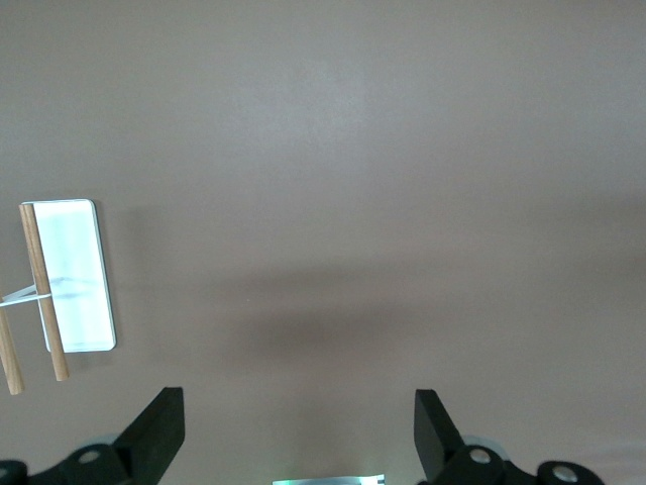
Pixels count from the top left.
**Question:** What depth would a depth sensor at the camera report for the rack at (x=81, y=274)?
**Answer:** 23.7 inches

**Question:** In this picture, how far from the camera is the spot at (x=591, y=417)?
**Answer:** 26.0 inches

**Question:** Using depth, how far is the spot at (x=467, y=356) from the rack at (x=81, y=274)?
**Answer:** 24.7 inches

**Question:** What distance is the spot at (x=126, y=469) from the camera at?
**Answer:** 4.4 inches

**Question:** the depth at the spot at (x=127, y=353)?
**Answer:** 24.8 inches

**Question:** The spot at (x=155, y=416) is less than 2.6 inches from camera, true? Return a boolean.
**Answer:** false

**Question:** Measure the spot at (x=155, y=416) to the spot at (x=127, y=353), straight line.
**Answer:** 22.8 inches

